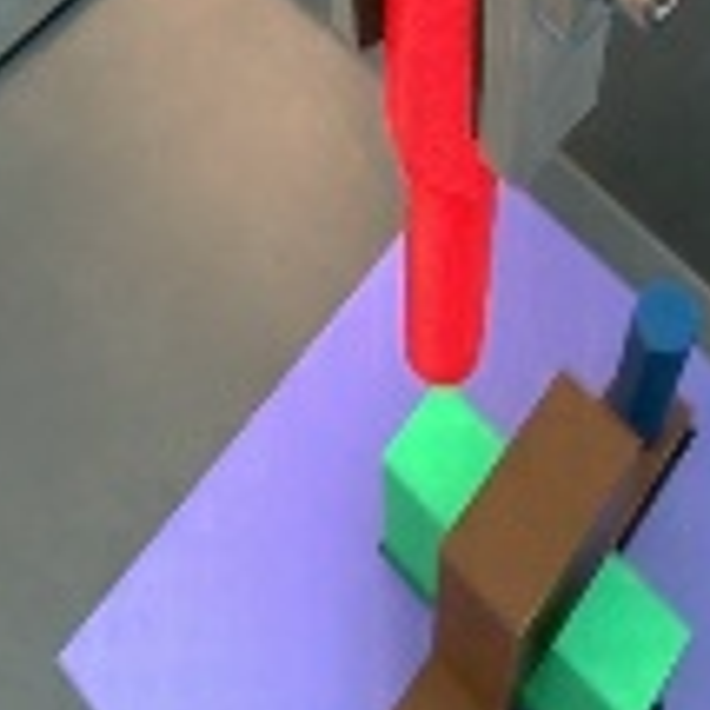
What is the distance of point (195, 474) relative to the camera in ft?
1.496

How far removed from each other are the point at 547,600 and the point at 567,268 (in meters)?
0.156

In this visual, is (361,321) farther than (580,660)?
Yes

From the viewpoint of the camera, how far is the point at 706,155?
17.96 inches

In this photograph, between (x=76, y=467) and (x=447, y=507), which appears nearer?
(x=447, y=507)

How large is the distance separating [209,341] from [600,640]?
0.230 metres

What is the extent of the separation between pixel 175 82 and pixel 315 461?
0.212 m

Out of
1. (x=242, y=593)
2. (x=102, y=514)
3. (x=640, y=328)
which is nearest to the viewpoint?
(x=640, y=328)

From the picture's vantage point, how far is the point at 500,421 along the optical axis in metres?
0.398

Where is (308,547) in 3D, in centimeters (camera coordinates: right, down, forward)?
(-1.6, 5.2, 38.4)

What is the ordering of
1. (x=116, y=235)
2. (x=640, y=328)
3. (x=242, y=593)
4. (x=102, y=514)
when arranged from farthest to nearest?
(x=116, y=235) → (x=102, y=514) → (x=242, y=593) → (x=640, y=328)

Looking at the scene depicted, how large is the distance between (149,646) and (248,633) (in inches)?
1.37

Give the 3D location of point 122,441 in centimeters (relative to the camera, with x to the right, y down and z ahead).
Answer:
(-10.1, 2.8, 46.3)

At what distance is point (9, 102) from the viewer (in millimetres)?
538

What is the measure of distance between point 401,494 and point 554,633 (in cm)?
5.9

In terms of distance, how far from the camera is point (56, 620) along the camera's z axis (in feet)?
1.425

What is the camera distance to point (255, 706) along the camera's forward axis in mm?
363

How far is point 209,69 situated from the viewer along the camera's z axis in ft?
1.776

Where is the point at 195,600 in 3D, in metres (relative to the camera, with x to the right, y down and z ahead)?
(-0.056, 0.065, 0.378)

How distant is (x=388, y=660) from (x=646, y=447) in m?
0.112

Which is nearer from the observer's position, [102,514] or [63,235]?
[102,514]

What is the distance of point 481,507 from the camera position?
30.2 cm

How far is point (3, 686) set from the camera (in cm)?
42.4
